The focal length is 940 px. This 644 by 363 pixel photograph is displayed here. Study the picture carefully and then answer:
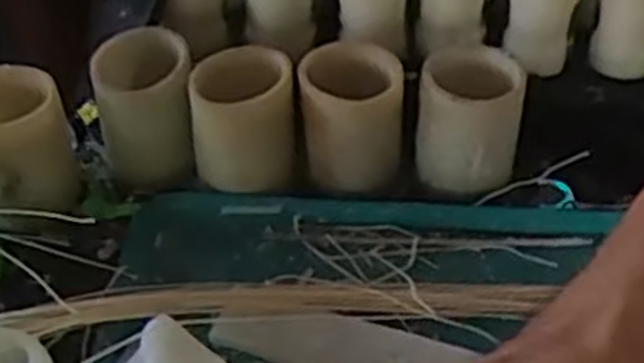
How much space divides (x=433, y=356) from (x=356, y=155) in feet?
0.618

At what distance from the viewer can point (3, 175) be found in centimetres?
80.0

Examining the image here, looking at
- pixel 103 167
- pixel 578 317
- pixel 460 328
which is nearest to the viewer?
pixel 578 317

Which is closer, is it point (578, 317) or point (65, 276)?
point (578, 317)

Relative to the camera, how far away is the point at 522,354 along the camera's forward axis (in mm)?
248

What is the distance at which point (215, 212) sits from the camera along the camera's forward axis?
32.35 inches

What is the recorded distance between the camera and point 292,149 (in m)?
0.797

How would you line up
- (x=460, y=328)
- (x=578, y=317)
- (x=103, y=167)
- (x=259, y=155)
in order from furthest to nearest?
1. (x=103, y=167)
2. (x=259, y=155)
3. (x=460, y=328)
4. (x=578, y=317)

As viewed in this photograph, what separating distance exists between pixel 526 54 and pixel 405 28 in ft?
0.366

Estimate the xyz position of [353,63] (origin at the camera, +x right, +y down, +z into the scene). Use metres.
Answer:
(0.027, -0.100, 0.800)

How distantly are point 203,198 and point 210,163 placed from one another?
3.4 centimetres

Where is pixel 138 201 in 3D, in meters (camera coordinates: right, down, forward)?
(-0.165, 0.018, 0.846)

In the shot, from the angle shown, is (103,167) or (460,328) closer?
(460,328)

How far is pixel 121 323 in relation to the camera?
708 mm

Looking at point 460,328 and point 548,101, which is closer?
point 460,328

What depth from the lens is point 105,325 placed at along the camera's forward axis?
2.334 ft

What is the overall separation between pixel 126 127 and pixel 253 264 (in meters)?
0.168

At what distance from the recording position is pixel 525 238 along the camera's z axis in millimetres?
780

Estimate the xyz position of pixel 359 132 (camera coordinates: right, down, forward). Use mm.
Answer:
(31, -40, 768)

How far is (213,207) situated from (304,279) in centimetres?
12.8

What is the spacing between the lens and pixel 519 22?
829 millimetres

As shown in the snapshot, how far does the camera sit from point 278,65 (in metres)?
0.784

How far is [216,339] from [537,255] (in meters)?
0.270
